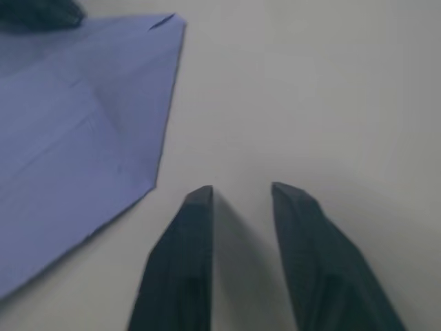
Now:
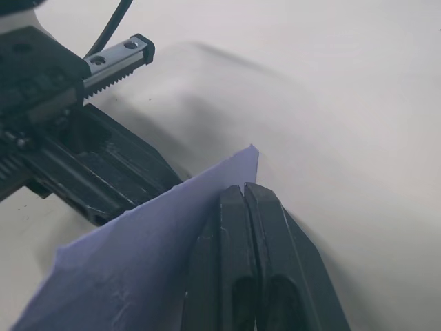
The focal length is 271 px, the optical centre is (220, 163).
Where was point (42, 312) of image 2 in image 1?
on the gripper
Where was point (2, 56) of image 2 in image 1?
out of view
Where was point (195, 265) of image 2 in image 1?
on the gripper
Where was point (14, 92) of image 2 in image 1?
out of view
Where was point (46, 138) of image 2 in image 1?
out of view
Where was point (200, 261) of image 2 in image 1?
on the gripper
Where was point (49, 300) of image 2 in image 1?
on the gripper
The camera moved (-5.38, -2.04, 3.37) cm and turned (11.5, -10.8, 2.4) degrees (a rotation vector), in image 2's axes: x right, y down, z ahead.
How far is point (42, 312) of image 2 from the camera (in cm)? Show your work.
Same point in image 1: it moves with the camera, so can't triangulate
Depth ≈ 4.7 cm
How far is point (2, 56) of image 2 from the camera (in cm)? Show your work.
Same point in image 1: out of view, so can't triangulate
Depth ≈ 9.1 cm
